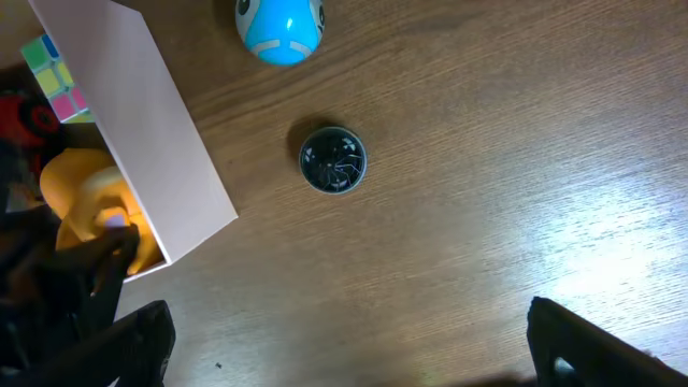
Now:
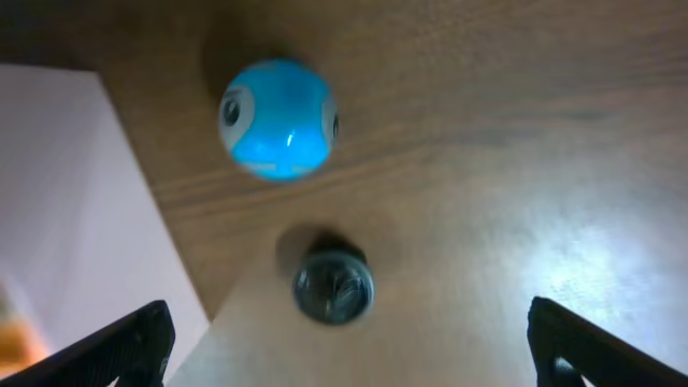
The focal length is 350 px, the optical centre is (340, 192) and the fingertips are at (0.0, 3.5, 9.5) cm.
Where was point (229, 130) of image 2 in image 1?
[242, 20]
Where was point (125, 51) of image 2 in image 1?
out of view
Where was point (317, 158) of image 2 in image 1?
[311, 39]
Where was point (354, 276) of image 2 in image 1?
[348, 144]
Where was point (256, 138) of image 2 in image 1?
[262, 19]
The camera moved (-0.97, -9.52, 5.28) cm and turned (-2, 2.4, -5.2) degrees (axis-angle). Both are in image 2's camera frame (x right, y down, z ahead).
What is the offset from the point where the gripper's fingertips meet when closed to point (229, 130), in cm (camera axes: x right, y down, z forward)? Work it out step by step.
Match in image 1: (242, 20)
Lens distortion: small
Without the rotation = (242, 20) rotated by (2, -2.4, 5.2) degrees = (241, -7)
Shift in y = -7 − 130 = -137 px
Pixels from centre = -7 − 192 = -199 px
Depth = (focal length × move down − pixels from centre × move ahead) ÷ shift = (350 × (-9.52) − (-199) × 5.28) ÷ (-137) = (-3332 − (-1050.72)) ÷ (-137) = -2281.28 ÷ (-137) = 16.7 cm
Right of the camera = (x − centre x) × depth ÷ focal length = (229 − 340) × 16.7 ÷ 350 = -5.3 cm
Down from the camera = (y − centre y) × depth ÷ focal length = (130 − 192) × 16.7 ÷ 350 = -3.0 cm
From the fingertips = (right, down, depth) − fingertips = (-5.3, -3.0, 16.7) − (0.0, 3.5, 9.5) = (-5.3, -6.5, 7.2) cm
Would the fingertips close on that exact spot? no
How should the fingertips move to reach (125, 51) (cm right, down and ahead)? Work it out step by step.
Match in image 1: out of view, so can't triangulate
Depth by eye ≈ 21.2 cm
Right of the camera ≈ -13.2 cm
Down from the camera ≈ -8.7 cm
From the fingertips = (right, down, depth) − fingertips = (-13.2, -8.7, 21.2) − (0.0, 3.5, 9.5) = (-13.2, -12.2, 11.7) cm
Would the fingertips close on that exact spot? no
